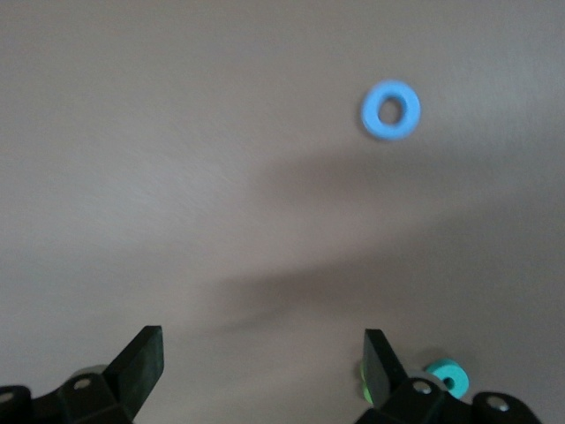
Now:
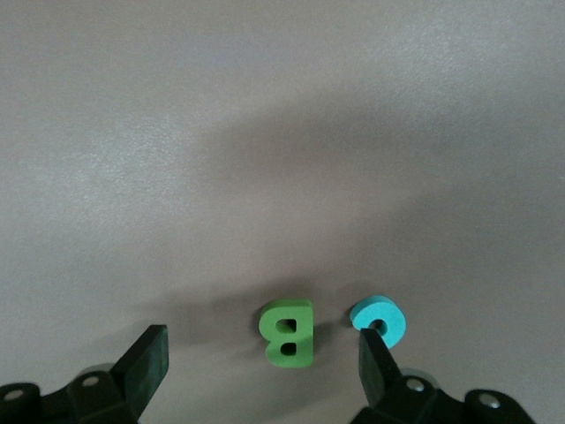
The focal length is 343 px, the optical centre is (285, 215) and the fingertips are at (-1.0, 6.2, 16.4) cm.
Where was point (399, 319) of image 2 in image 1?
[464, 378]
